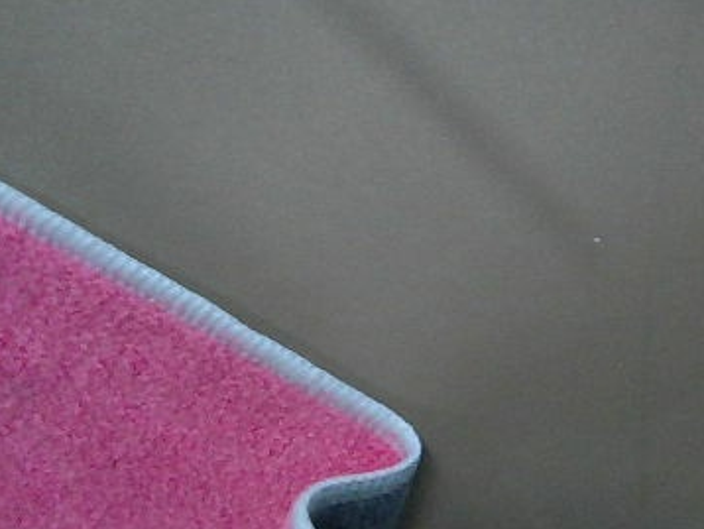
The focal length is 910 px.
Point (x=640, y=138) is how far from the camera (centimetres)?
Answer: Roughly 19.9cm.
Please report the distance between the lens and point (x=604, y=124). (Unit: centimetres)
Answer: Roughly 19.8cm.
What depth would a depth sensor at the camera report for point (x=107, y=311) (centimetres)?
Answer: Roughly 20.0cm.
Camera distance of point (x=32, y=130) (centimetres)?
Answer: Roughly 19.2cm.
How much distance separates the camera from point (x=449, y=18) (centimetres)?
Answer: Roughly 19.2cm.
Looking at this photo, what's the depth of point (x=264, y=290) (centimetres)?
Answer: Roughly 20.2cm.
